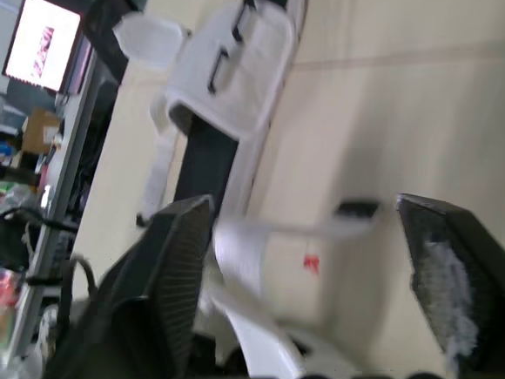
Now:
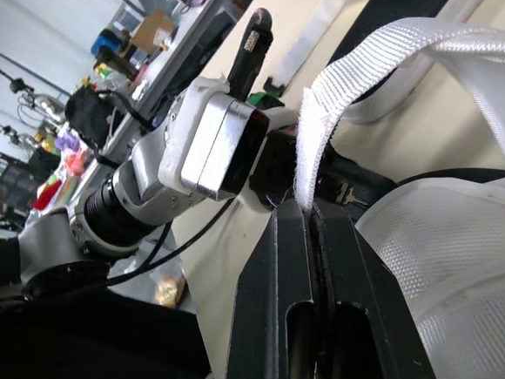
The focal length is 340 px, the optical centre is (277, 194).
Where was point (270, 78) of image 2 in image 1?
[139, 217]
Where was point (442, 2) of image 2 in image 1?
[229, 163]
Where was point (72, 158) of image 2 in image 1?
[1, 288]
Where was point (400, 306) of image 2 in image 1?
on the gripper
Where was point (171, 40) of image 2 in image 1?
[61, 136]
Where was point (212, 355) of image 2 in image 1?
out of view
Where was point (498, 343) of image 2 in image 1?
out of view
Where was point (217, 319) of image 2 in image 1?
out of view
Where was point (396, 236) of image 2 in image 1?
out of view
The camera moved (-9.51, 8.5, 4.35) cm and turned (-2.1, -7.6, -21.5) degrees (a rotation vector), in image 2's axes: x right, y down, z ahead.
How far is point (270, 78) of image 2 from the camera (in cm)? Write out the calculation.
Match in image 1: (139, 217)
Lens distortion: small
With the camera's turn undone = (139, 217) rotated by (2.1, 7.6, 21.5) degrees = (191, 162)
Shift in y = 162 − 78 = 84 px
Pixels from centre = 162 − 194 = -32 px
Depth = (focal length × move down − pixels from centre × move ahead) ÷ shift = (340 × 8.5 − (-32) × 4.35) ÷ 84 = (2890 − (-139.2)) ÷ 84 = 3029.2 ÷ 84 = 36.1 cm
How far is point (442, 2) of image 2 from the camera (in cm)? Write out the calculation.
Match in image 1: (229, 163)
Lens distortion: too large to triangulate
Depth by eye ≈ 21.0 cm
